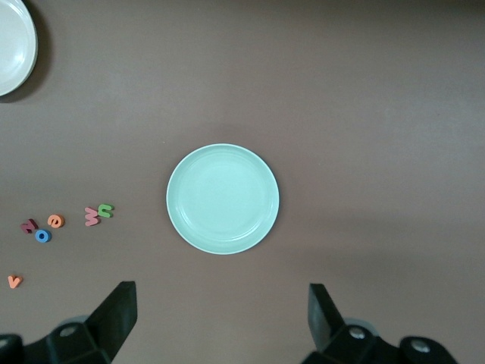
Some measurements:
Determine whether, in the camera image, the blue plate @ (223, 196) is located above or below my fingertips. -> above
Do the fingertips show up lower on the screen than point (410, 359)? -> no
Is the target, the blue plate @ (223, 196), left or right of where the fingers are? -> left
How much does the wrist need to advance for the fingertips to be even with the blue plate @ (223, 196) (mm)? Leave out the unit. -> 374
